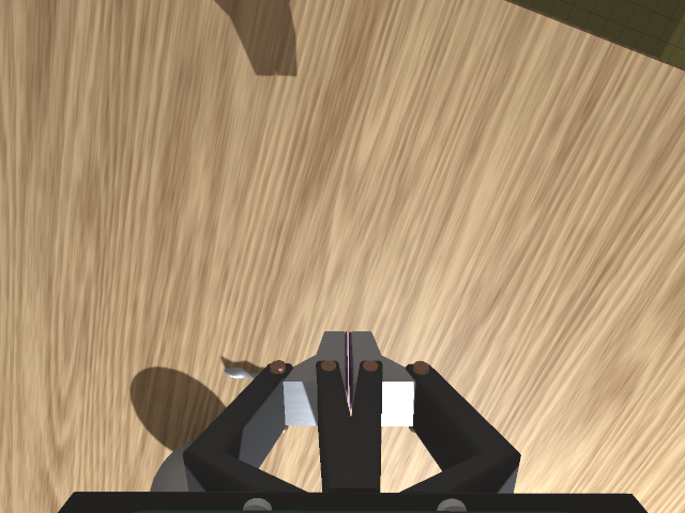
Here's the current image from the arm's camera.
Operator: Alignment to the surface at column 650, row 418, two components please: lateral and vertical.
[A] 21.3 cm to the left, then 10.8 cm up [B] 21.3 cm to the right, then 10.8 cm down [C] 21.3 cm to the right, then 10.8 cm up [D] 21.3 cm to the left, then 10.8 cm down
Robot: B
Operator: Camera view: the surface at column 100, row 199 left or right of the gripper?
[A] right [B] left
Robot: B
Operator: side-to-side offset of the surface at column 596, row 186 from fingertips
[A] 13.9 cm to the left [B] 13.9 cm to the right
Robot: B
